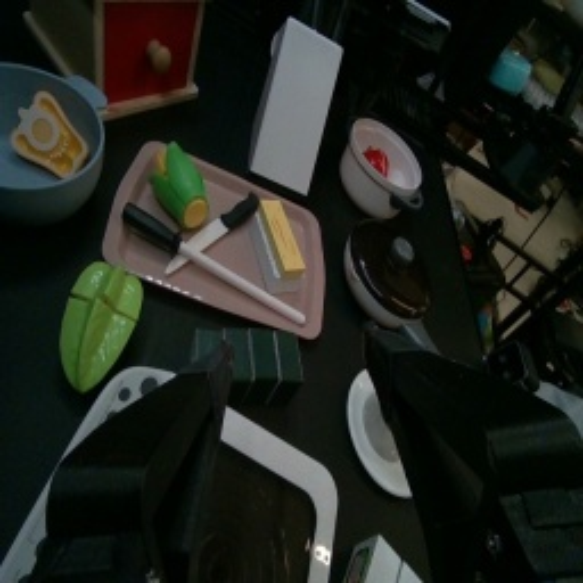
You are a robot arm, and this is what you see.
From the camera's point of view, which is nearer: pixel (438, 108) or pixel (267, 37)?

pixel (267, 37)

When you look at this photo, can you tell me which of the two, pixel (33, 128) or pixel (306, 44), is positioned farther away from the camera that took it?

pixel (306, 44)

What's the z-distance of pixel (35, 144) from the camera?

12.6 inches

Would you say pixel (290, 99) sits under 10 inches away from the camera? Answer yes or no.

no

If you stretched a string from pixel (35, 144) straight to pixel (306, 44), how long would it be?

11.3 inches

